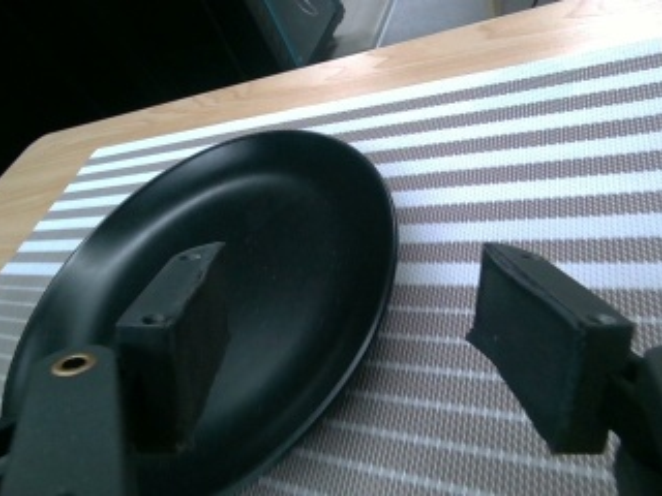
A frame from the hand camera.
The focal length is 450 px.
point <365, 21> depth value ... 1991 mm
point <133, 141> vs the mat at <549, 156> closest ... the mat at <549, 156>
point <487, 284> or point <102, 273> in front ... point <487, 284>
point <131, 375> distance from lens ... 71 mm
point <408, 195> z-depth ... 229 mm
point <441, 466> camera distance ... 147 mm
